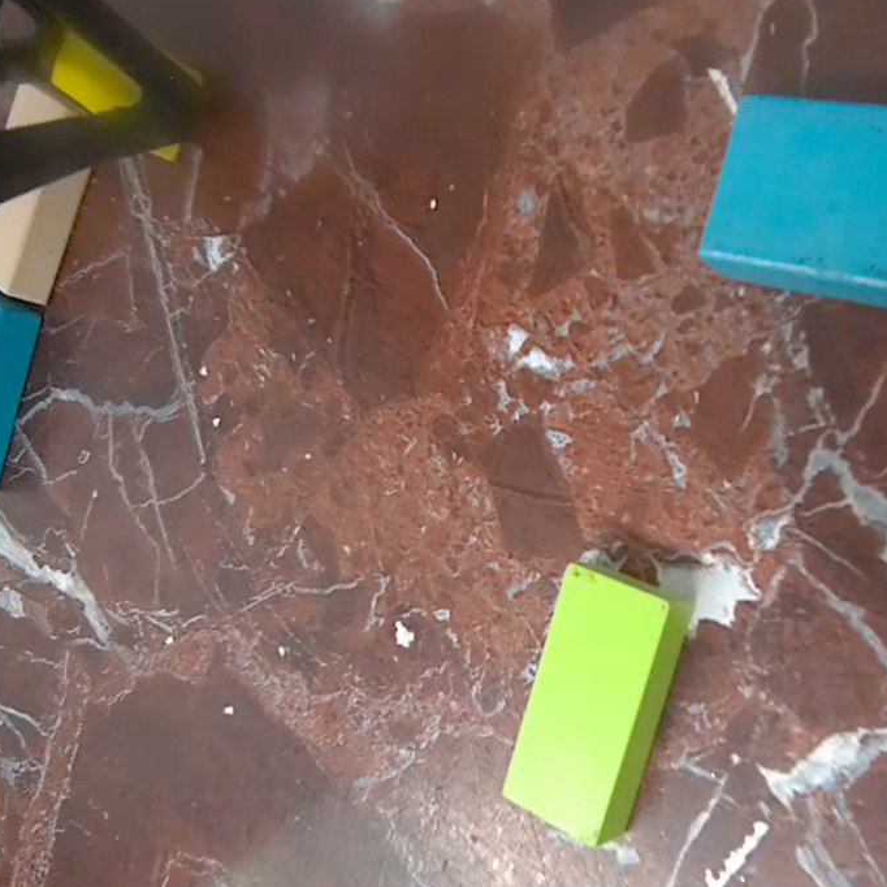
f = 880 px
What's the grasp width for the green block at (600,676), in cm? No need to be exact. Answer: Around 3 cm.
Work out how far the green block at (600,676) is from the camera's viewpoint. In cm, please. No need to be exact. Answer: Around 18 cm.
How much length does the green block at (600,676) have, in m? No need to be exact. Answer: Around 0.05 m.
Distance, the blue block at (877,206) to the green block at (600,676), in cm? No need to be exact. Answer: Around 10 cm.
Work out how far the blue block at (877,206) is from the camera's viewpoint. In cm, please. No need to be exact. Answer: Around 16 cm.
